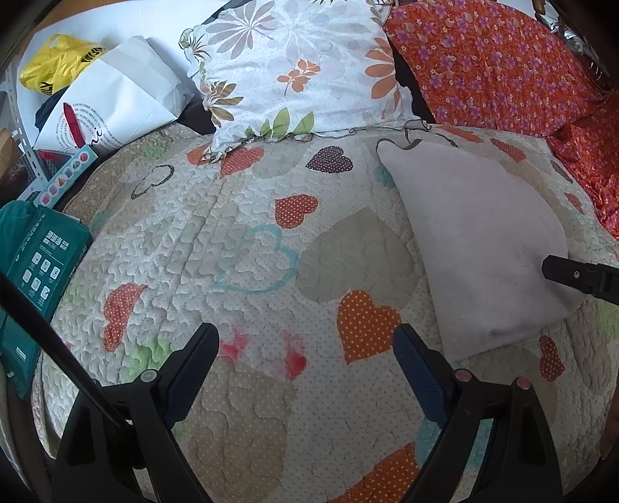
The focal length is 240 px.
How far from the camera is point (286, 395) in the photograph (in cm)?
15.0

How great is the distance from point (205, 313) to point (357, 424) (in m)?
0.162

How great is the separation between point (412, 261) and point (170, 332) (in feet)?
0.785

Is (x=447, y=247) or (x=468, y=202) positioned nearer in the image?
(x=447, y=247)

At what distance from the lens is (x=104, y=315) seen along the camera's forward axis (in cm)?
20.9

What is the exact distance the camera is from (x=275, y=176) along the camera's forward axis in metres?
0.339

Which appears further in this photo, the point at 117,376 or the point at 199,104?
the point at 199,104

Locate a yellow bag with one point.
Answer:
(58,70)

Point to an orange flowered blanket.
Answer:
[491,62]

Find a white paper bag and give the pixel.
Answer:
[112,105]

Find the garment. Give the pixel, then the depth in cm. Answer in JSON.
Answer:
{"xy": [476, 248], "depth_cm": 15.4}

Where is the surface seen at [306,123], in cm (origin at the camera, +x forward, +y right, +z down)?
(38.2, 0.1, -24.6)

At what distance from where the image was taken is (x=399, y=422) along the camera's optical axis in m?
0.125

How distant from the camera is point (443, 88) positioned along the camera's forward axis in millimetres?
370

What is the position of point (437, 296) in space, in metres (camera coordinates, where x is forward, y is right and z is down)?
(0.160, 0.100, 0.028)

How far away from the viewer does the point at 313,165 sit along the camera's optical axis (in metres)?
0.343

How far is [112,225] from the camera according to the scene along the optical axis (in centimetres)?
31.8

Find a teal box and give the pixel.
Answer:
(35, 267)

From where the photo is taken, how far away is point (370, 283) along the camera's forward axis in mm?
203

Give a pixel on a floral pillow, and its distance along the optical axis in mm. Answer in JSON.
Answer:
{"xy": [298, 66], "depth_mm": 332}

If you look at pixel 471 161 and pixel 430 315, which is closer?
pixel 430 315

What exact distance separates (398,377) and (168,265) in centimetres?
26.1

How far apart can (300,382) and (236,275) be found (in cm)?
12.6
